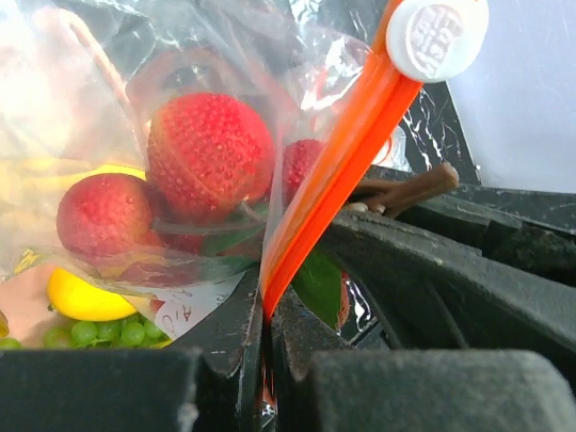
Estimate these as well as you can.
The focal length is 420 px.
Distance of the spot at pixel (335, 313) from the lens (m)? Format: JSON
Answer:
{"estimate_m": 0.131}
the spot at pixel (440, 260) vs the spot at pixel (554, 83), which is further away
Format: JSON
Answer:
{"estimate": "spot at pixel (554, 83)"}
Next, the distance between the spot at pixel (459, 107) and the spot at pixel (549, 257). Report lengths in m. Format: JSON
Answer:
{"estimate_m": 0.639}
